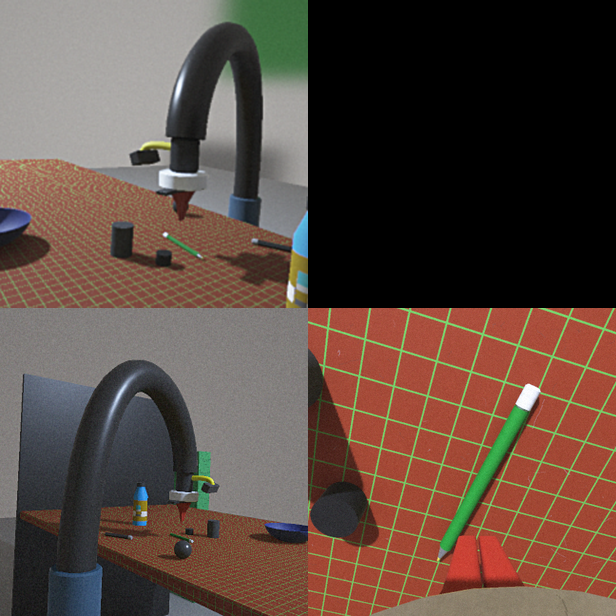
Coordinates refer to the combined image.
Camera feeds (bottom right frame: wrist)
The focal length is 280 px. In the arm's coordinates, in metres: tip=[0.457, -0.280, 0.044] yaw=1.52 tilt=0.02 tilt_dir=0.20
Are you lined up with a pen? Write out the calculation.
Pen: pixel (489, 466)
Where the gripper would land: (470, 478)
Error right in the picture ≈ 0.009 m
Error up in the picture ≈ 0.011 m
Picture right, in the arm's axes = (cos(yaw), sin(yaw)) = (cos(1.52), sin(1.52)) = (0.051, 0.999)
Picture up, in the arm's axes = (-sin(yaw), cos(yaw)) = (-0.999, 0.051)
Move = error right × picture right + error up × picture up = 0.009 × (0.051, 0.999) + 0.011 × (-0.999, 0.051) = (-0.011, 0.010) m
Target = tip + move = (0.457, -0.280) + (-0.011, 0.010) = (0.446, -0.270) m
Distance to move = √((-0.011)² + 0.010²) = 0.015 m
Lined up (within 0.02 m)? 0.015 < 0.02, so yes
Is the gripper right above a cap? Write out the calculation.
Cap: pixel (339, 510)
Where the gripper would land: (470, 478)
Error right in the picture ≈ -0.068 m
Error up in the picture ≈ -0.009 m
Picture right, in the arm's axes = (cos(yaw), sin(yaw)) = (cos(1.52), sin(1.52)) = (0.051, 0.999)
Picture up, in the arm's axes = (-sin(yaw), cos(yaw)) = (-0.999, 0.051)
Move = error right × picture right + error up × picture up = -0.068 × (0.051, 0.999) + (-0.009) × (-0.999, 0.051) = (0.006, -0.068) m
Target = tip + move = (0.457, -0.280) + (0.006, -0.068) = (0.463, -0.348) m
Distance to move = √(0.006² + (-0.068)²) = 0.068 m
Lined up (within 0.02 m)? 0.068 ≥ 0.02, so no
